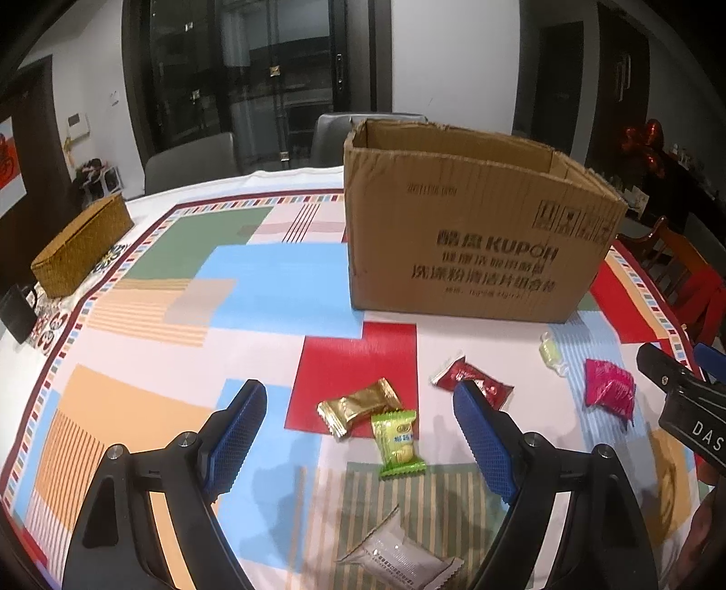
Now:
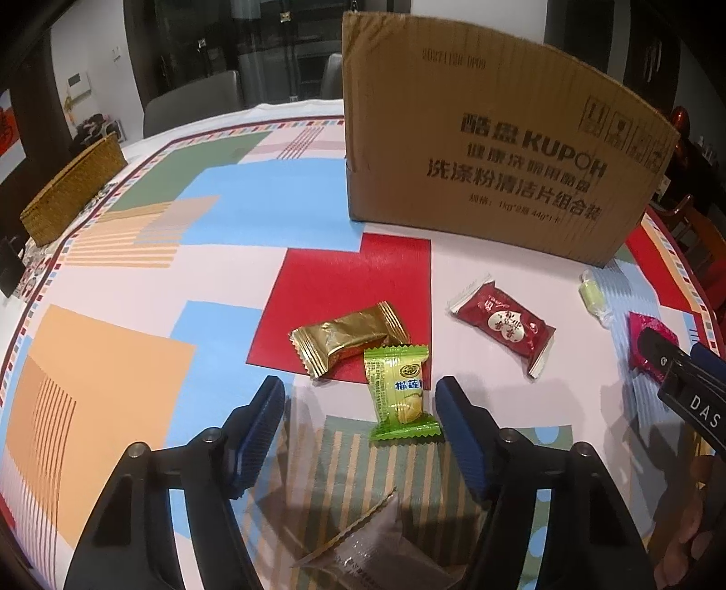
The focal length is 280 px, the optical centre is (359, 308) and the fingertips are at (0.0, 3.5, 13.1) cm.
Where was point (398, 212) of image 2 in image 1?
[390, 302]
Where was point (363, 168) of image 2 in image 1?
[362, 272]
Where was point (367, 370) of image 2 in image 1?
[374, 429]
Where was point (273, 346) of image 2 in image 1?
[304, 415]
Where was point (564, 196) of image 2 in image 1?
[522, 279]
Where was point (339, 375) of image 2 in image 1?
[354, 434]
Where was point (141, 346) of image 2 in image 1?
[188, 415]
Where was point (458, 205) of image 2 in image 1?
[437, 295]
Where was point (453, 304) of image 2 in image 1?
[433, 377]
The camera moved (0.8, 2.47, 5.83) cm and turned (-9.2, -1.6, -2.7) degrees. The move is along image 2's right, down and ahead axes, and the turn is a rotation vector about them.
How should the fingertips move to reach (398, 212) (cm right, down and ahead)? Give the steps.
In image 1: (390, 302)
Lens distortion: too large to triangulate
Depth by eye ~ 18.7 cm
Right of the camera ~ 2.7 cm
Down from the camera ~ -6.8 cm
Offset = (right, down, depth) - fingertips = (2.7, -6.8, 18.7) - (0.0, 3.5, 13.1) = (2.7, -10.3, 5.6) cm
If I closed now, would that point be between the fingertips? no
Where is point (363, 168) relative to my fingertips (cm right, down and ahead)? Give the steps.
In image 1: (362, 272)
Lens distortion: too large to triangulate
Depth by eye ~ 16.2 cm
Right of the camera ~ 0.2 cm
Down from the camera ~ -8.9 cm
Offset = (right, down, depth) - fingertips = (0.2, -8.9, 16.2) - (0.0, 3.5, 13.1) = (0.2, -12.4, 3.1) cm
If I closed now, would that point be between the fingertips? no
